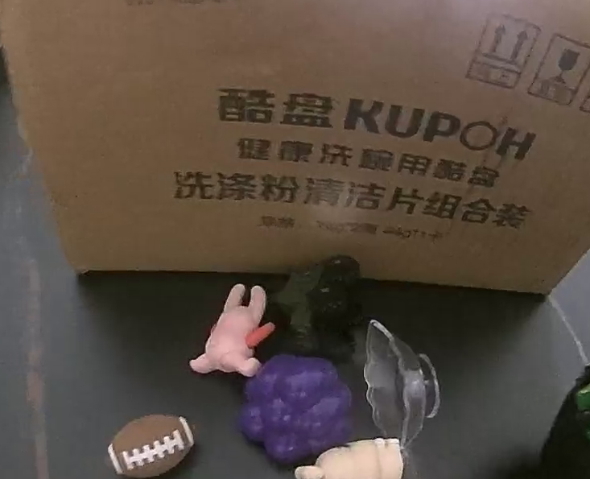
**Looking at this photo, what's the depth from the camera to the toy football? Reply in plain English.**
Seen from the camera, the toy football lies at a depth of 5.7 in.

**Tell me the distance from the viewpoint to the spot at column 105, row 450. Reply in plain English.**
The z-distance from the camera to the spot at column 105, row 450 is 6.2 in.

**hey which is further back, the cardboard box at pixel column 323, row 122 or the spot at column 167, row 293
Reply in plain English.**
Depth comparison of the cardboard box at pixel column 323, row 122 and the spot at column 167, row 293: the farther is the spot at column 167, row 293.

